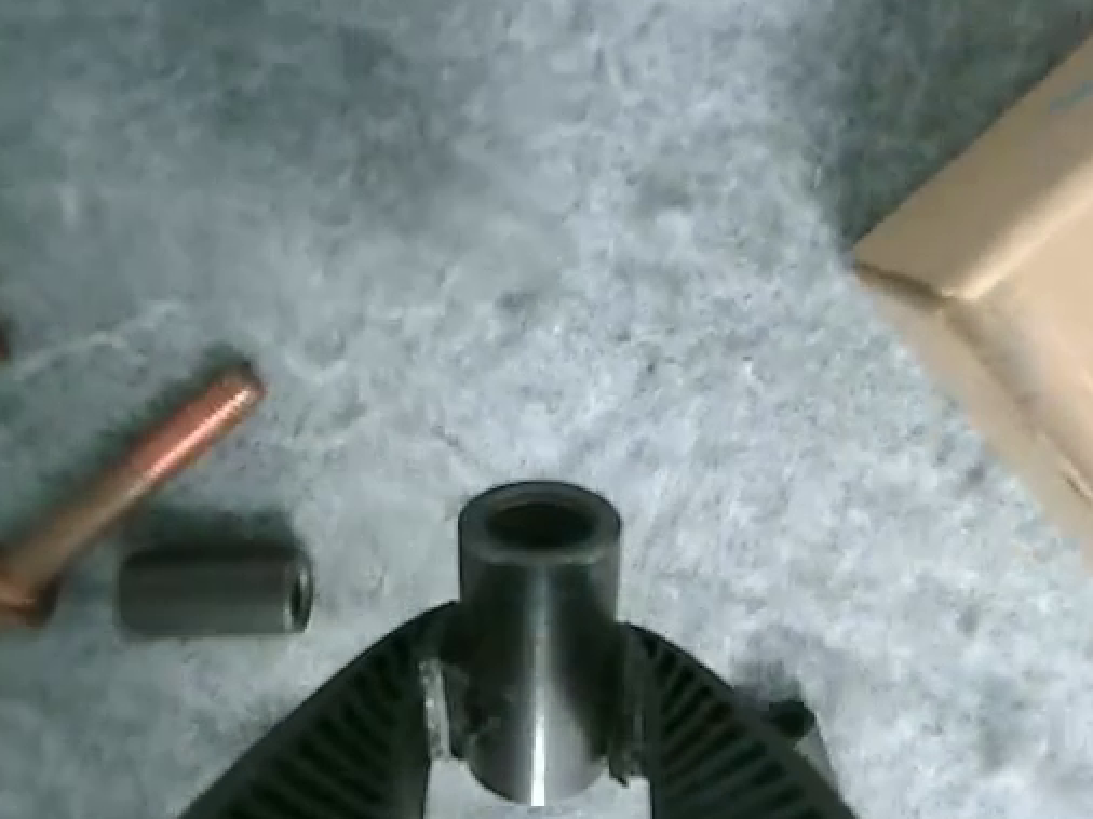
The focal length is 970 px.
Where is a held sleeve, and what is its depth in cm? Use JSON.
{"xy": [543, 593], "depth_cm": 10.6}
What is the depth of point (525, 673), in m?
0.11
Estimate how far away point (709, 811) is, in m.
0.09
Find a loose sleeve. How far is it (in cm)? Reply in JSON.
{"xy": [212, 586], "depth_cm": 18.9}
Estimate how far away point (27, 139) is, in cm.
17.7
